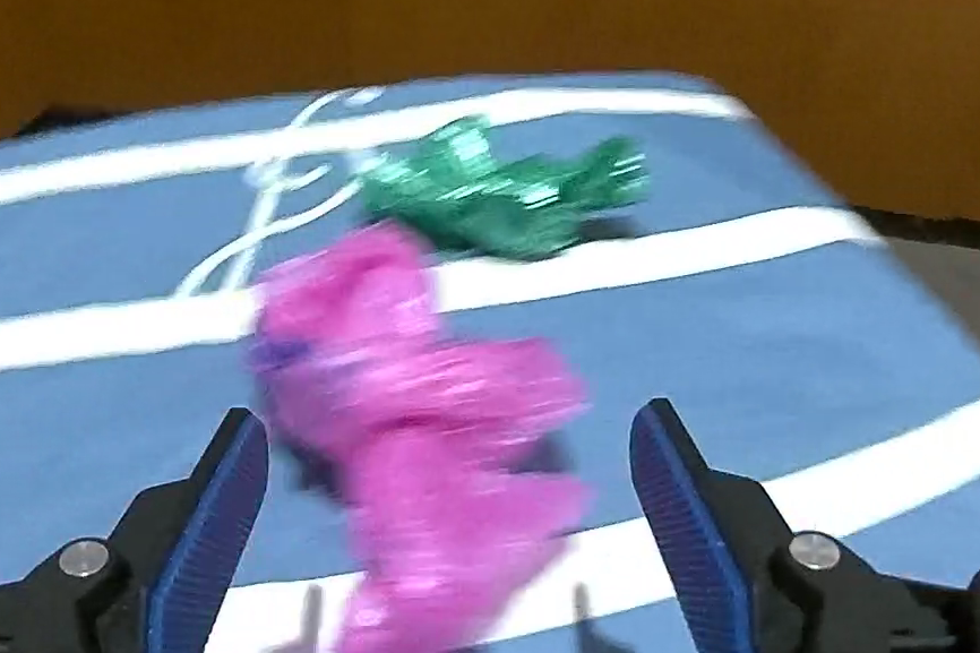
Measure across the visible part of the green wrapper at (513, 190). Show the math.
Actual size ≈ 11.6 cm
Endpoints: (363, 171), (630, 206)
Size in pixels = √((630 − 363)² + (206 − 171)²) = 269 px
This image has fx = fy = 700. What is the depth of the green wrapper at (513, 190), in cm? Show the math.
Depth = focal length × actual size / size in pixels = 700 × 11.6 / 269 = 30.2 cm
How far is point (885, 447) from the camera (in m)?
0.21
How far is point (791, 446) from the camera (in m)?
0.21
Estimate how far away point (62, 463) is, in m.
0.20
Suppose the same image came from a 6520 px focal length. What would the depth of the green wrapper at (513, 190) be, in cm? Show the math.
Depth = focal length × actual size / size in pixels = 6520 × 11.6 / 269 = 281.2 cm
